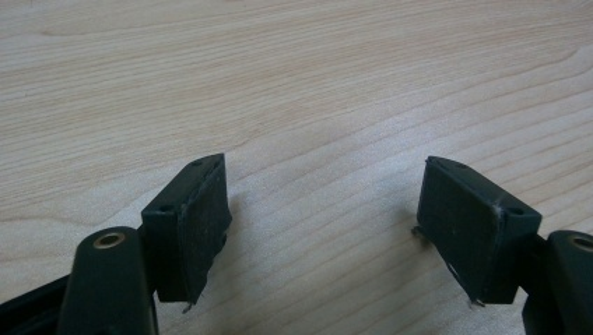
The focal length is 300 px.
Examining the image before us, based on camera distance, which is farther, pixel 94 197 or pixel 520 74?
pixel 520 74

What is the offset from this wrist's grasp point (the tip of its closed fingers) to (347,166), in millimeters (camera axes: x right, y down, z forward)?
(9, -7, 1)

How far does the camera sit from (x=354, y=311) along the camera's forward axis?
90mm

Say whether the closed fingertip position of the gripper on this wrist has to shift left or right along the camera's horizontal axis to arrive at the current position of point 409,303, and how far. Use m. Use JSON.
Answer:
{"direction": "right", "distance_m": 0.024}

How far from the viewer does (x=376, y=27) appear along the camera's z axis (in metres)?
0.15

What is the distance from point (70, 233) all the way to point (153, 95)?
0.205 feet

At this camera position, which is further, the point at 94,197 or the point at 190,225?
the point at 94,197

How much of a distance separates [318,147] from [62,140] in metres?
0.10

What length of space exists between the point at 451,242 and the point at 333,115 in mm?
68

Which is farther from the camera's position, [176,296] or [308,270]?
[308,270]

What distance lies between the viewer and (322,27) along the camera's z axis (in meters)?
0.15

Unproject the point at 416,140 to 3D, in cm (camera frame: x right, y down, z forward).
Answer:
(4.8, -1.1, 12.0)

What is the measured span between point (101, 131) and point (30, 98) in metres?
0.04

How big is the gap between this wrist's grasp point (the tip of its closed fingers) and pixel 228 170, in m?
0.04

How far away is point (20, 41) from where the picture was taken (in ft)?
0.48

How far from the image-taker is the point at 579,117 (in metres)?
0.12

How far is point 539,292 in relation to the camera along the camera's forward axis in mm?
60

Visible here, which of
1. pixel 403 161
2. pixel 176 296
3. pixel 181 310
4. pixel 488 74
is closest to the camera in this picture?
pixel 176 296

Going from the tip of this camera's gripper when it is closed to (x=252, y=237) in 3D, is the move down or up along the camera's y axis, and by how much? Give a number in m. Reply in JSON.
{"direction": "down", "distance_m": 0.017}

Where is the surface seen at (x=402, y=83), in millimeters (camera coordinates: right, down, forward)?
(47, -37, 134)

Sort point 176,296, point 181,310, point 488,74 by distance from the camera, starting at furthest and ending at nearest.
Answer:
point 488,74 > point 181,310 > point 176,296

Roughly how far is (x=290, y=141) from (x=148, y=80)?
0.07 meters

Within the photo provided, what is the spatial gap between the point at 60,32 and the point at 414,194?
0.18 m

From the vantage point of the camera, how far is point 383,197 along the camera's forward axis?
10.8 cm

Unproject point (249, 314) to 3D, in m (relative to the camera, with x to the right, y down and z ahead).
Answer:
(-0.014, 0.044, 0.090)

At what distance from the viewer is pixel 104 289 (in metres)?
0.05

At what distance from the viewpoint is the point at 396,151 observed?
0.384ft
